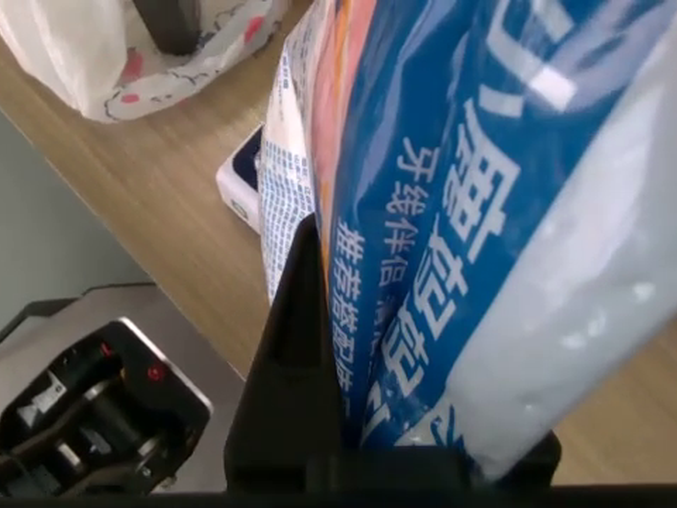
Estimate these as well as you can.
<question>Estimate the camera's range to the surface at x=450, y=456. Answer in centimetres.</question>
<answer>It's roughly 6.2 cm from the lens.</answer>
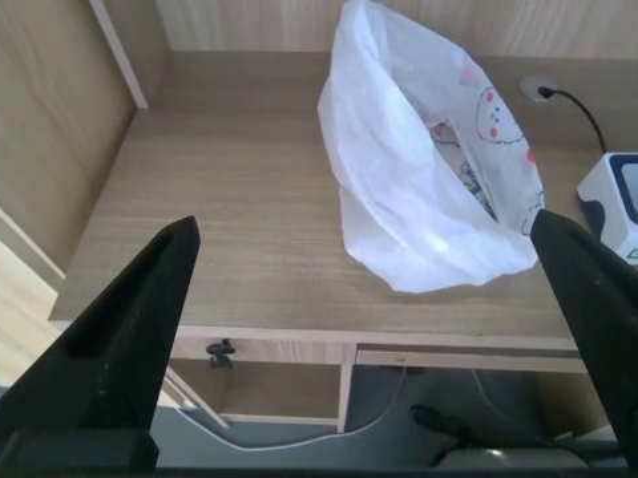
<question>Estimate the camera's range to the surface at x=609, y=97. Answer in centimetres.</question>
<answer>It's roughly 64.5 cm from the lens.</answer>
